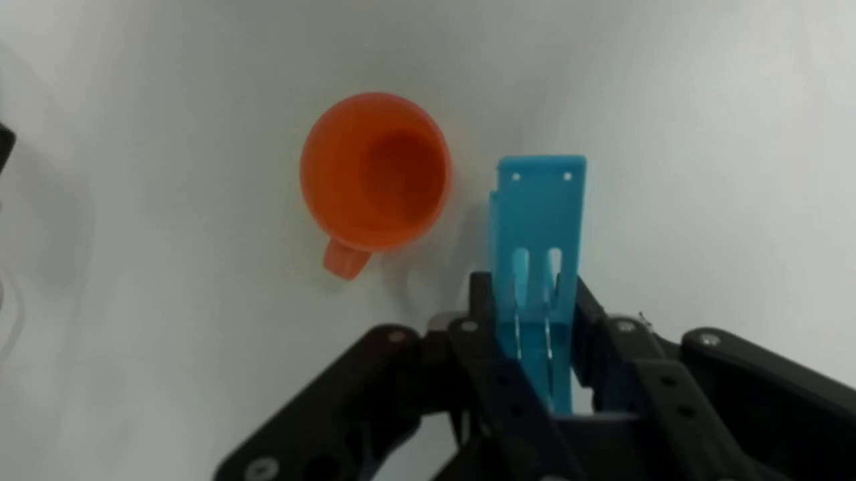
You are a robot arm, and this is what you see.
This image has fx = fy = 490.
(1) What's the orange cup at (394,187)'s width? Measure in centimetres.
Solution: 6.1 cm
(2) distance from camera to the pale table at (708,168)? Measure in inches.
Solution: 7.6 in
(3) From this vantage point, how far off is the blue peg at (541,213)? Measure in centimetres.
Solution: 13.4 cm
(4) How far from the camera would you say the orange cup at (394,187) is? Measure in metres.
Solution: 0.217 m
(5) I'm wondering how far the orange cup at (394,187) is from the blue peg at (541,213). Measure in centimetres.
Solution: 9.7 cm
